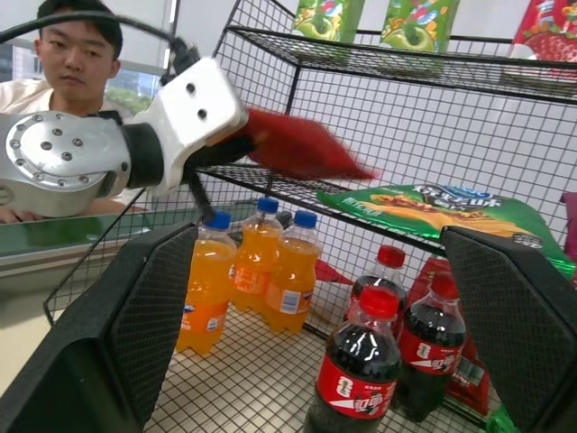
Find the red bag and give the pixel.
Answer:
(303, 150)

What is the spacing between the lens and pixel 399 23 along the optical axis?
0.369 metres

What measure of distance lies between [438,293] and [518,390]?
30.6 cm

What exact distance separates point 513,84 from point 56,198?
38.6 cm

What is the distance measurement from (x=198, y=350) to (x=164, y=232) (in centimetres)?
34.9

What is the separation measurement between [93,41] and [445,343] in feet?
2.733

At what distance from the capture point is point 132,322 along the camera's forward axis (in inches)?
2.46

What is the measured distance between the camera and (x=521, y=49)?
0.315 metres

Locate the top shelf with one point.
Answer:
[410, 61]

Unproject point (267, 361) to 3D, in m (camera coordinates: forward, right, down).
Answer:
(0.409, -0.022, 0.169)

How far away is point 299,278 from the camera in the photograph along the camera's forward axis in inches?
17.82

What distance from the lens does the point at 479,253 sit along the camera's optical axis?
0.275 feet

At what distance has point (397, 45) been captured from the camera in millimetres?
372

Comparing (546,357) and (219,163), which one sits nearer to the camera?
(546,357)

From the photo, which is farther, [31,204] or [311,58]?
[311,58]

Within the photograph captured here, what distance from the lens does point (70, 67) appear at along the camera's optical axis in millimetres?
724

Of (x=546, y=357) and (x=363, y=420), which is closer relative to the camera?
(x=546, y=357)

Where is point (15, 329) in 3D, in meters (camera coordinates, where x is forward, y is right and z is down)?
(0.371, -0.288, 0.122)

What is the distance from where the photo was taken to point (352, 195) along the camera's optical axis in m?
0.277
